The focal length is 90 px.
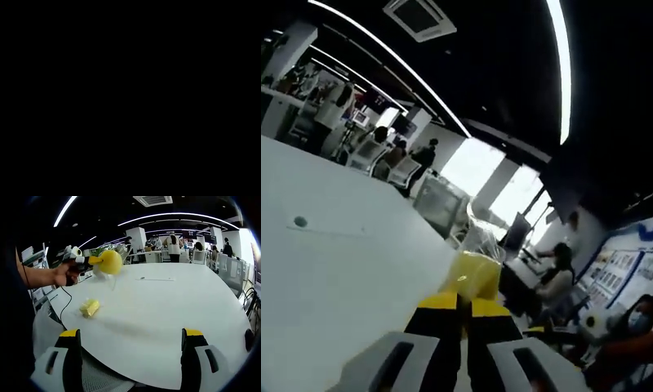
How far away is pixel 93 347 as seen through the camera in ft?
0.726

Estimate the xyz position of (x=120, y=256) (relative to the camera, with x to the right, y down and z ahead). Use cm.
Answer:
(-3.5, -11.5, 25.7)

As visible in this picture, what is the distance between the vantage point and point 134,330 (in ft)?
0.870

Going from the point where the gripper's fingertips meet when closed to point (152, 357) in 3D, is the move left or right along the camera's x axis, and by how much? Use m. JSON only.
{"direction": "right", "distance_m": 0.045}

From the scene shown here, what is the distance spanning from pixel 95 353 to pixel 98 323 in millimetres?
137

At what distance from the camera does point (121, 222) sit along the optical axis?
3281 millimetres

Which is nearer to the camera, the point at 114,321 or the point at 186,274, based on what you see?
the point at 114,321

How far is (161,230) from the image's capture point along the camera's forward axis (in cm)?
465.5

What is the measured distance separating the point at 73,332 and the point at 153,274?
0.692 meters

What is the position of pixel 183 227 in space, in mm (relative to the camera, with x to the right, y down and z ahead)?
(3623, -4444, 3807)

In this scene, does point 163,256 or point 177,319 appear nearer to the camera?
point 177,319

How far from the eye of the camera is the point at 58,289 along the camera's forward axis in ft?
3.797

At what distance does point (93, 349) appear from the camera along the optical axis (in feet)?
0.699

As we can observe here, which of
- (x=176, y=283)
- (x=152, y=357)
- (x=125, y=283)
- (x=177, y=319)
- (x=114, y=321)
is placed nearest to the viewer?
(x=152, y=357)

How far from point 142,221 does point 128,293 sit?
203.73 inches

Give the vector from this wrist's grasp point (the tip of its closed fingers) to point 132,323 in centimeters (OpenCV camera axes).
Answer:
(-0.6, 5.7, 16.6)

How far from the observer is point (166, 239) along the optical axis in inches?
84.17

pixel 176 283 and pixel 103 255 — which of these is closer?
pixel 103 255

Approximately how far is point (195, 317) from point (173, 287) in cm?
24.9

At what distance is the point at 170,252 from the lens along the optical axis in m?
2.204

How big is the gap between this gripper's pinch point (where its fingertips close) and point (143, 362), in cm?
12.7

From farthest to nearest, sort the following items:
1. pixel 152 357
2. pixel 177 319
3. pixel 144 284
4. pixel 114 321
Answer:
pixel 144 284 → pixel 114 321 → pixel 177 319 → pixel 152 357

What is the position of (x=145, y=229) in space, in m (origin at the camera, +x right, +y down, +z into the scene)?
(1.051, -4.474, 4.916)

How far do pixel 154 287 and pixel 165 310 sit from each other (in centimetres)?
20.5

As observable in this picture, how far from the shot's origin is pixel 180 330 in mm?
217

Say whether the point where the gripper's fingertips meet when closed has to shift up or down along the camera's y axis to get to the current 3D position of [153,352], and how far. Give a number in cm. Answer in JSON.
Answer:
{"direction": "down", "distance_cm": 10.4}

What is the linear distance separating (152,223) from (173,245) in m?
3.423
